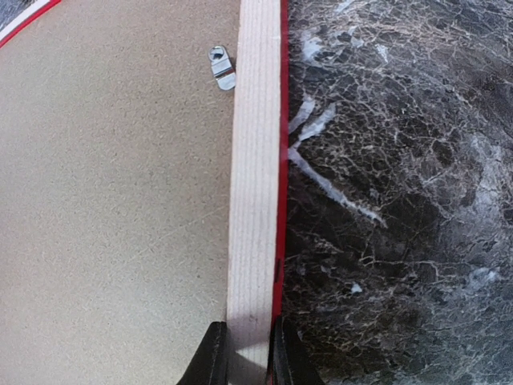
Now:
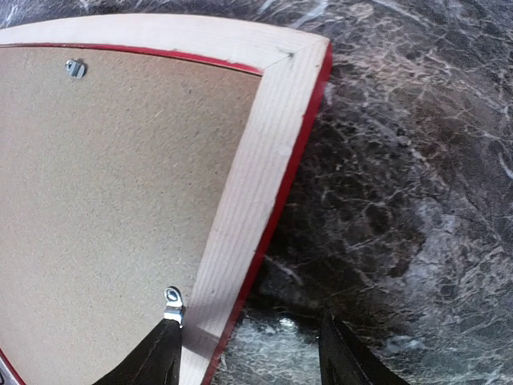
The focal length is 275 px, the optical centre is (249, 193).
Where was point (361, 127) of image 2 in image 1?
[415, 78]
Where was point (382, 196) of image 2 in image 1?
[443, 133]
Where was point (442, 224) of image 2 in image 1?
[492, 154]
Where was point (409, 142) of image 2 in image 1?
[453, 89]
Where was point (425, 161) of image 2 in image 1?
[468, 103]
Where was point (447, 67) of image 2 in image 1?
[467, 34]
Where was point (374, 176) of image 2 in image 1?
[433, 117]
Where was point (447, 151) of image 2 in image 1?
[482, 95]
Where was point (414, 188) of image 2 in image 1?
[465, 124]
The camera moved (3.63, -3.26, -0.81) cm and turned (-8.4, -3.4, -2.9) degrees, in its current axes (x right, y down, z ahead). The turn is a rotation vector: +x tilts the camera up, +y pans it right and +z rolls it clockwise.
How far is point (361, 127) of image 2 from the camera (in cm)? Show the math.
In image 1: (415, 78)
Lens distortion: too large to triangulate
Depth by eye ≈ 8.7 cm
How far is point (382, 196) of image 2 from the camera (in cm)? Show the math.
In image 1: (443, 133)
Lens distortion: too large to triangulate
Depth by eye ≈ 8.6 cm
